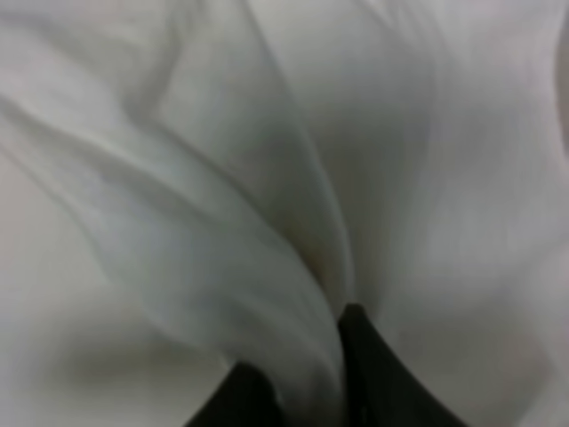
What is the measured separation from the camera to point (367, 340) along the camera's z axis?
0.104 meters

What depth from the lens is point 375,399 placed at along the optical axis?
85 millimetres

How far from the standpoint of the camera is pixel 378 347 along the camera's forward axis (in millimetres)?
101

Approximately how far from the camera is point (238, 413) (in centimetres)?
8.2

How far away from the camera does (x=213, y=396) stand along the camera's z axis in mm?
88
